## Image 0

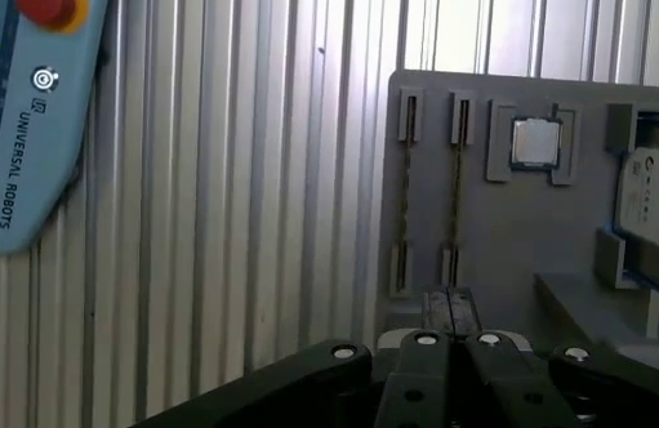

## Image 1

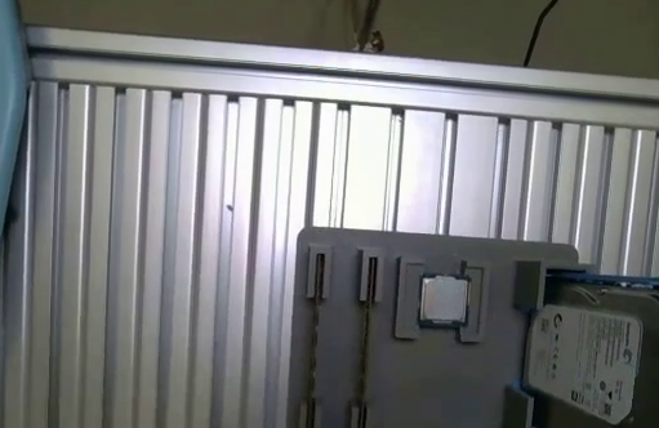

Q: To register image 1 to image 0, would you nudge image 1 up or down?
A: up
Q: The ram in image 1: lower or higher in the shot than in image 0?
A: lower
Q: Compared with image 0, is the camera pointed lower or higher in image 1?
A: higher
